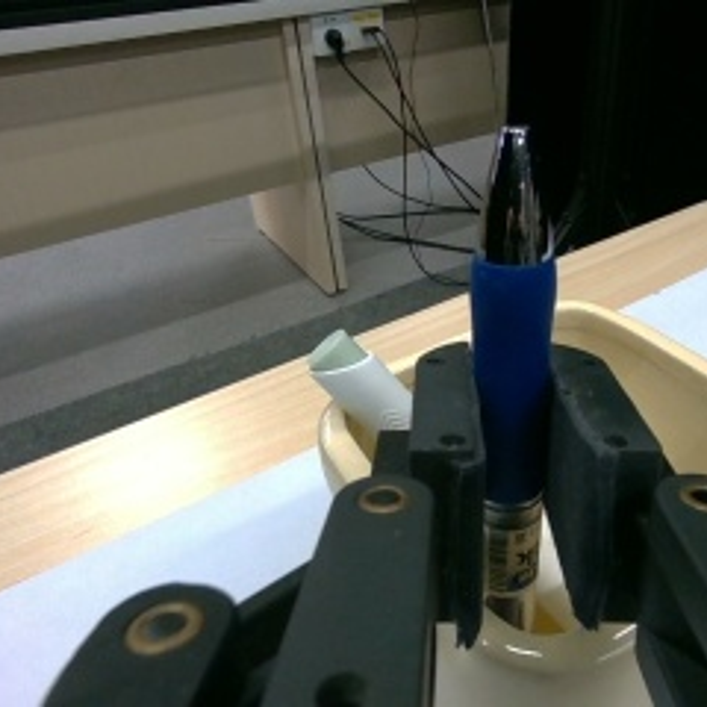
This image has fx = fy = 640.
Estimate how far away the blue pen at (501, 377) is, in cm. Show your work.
Actual size ≈ 1.1 cm
Opposite edges: (475, 377), (549, 377)
Size in the image = 549 - 475 = 74 px
Depth = focal length · actual size / size in the image = 640 · 1.1 / 74 = 9.5 cm
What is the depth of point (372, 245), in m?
2.029
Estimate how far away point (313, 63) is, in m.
1.415
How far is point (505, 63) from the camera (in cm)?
168.2
